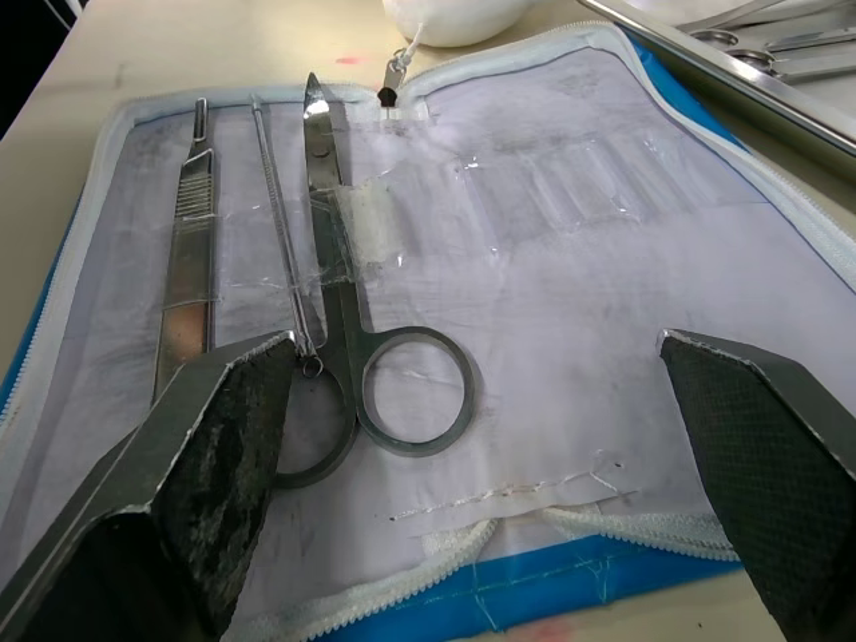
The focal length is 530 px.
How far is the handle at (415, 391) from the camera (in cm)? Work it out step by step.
True span ≈ 2.3 cm
Edge pixels: (356, 398), (476, 384)
Span in pixels = √((476 - 356)² + (398 - 384)²) = 121 px
Distance from the camera = focal length × true span / span in pixels = 530 × 2.3 / 121 = 10.1 cm
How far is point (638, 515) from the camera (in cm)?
8.4
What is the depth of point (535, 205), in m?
0.130
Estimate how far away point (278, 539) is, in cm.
8.5
